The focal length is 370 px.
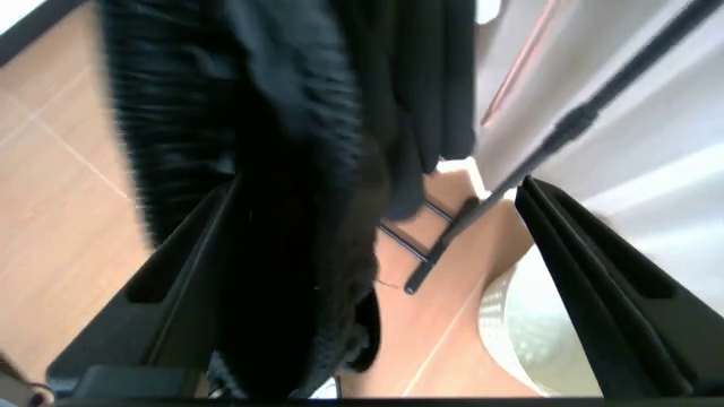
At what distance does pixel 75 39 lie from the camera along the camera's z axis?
4.811ft

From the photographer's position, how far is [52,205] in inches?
49.34

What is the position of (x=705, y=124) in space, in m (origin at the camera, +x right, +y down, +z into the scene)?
(0.576, -0.137, 0.619)

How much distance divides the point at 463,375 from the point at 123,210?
48.95 inches

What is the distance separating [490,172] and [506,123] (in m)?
0.219

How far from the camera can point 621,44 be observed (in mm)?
575

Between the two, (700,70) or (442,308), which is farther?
(442,308)

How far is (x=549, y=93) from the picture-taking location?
0.790 metres

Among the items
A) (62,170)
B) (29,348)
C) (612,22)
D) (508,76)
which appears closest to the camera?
(612,22)

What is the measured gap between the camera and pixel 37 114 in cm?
135.6

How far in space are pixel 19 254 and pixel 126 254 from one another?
34.3cm

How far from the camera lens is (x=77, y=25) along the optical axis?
1.489m

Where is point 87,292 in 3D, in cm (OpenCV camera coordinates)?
(-88.6, 27.8, 117.3)

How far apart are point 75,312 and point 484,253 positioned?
133.5 centimetres

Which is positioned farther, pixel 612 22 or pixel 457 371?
pixel 457 371

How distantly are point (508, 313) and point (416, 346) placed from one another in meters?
0.310

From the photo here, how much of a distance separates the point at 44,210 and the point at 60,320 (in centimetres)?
38.5

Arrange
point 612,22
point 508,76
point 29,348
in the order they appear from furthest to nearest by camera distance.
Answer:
point 29,348
point 508,76
point 612,22

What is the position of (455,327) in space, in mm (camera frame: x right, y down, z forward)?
(292, 384, 1169)

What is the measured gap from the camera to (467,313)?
3.881 feet

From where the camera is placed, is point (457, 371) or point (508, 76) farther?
point (457, 371)

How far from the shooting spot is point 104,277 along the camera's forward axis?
118.9 cm

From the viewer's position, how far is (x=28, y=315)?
1.141m
